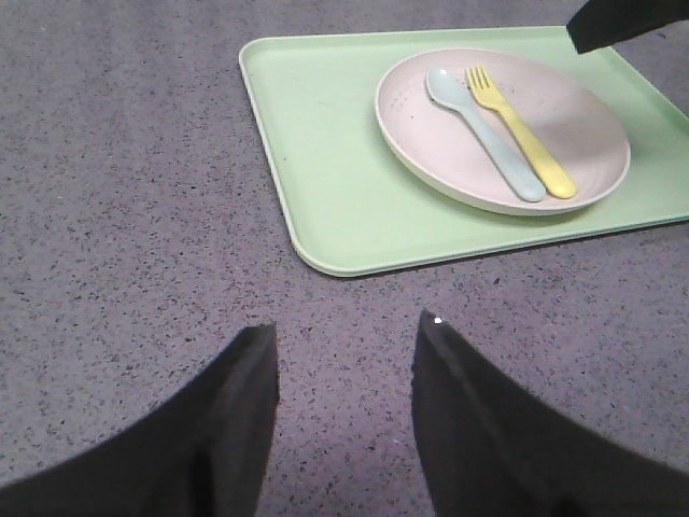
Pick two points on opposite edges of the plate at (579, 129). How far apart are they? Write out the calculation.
Physical size ≈ 19.4 cm
Edge pixels: (375, 104), (628, 161)
Apparent size = √((628 - 375)² + (161 - 104)²) = 259 px
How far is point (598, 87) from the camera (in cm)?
51.0
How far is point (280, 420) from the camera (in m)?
0.268
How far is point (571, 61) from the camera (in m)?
0.536
